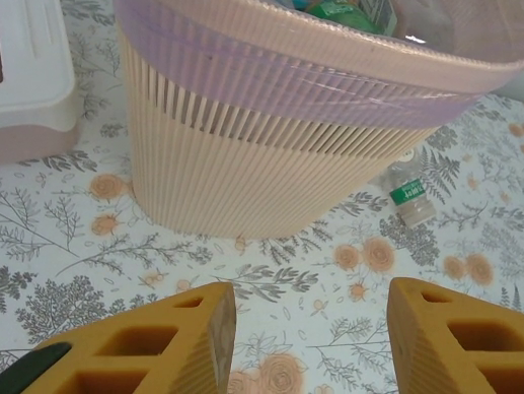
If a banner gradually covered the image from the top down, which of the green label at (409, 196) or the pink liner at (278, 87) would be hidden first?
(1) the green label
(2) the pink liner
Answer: 2
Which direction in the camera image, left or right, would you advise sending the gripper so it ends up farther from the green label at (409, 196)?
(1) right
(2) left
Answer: 2
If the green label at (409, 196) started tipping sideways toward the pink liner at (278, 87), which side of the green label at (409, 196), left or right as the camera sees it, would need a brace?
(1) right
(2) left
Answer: 2
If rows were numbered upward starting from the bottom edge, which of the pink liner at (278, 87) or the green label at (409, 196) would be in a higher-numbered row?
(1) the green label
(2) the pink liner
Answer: 2
